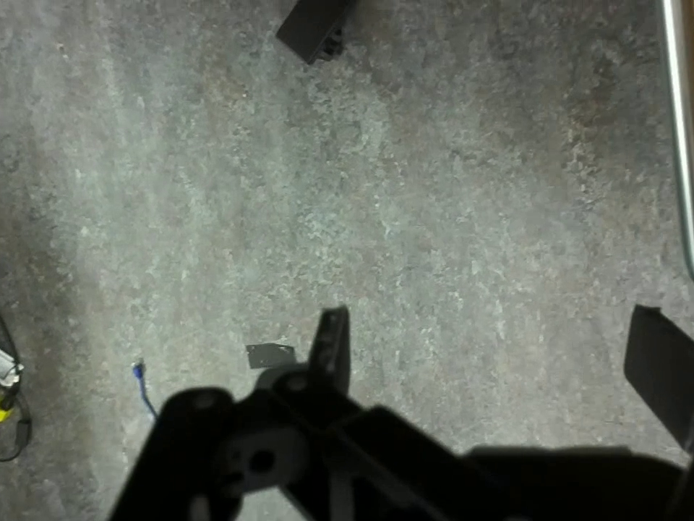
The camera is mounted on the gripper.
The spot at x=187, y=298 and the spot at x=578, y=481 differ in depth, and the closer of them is the spot at x=578, y=481.
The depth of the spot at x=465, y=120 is 86.1 cm.
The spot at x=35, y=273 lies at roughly 116.3 cm from the camera.
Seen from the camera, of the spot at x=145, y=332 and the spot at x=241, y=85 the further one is the spot at x=145, y=332.
